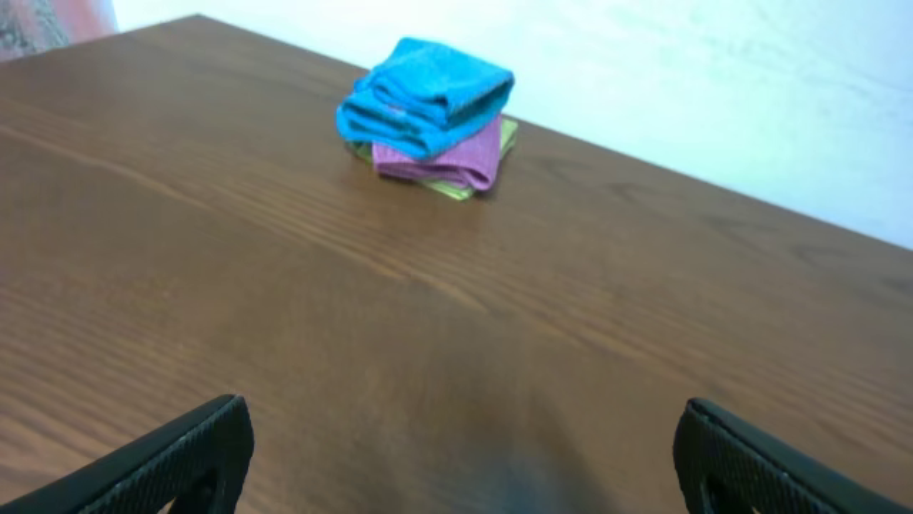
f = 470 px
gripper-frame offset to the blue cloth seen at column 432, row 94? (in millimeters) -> left: 22 / up: 25 / forward: 333
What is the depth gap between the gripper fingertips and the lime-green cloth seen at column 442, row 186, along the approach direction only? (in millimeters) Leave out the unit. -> 336
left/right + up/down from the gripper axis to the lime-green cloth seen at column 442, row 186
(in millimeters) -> left: 16 / down: 55
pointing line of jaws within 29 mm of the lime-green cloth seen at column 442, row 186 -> No.
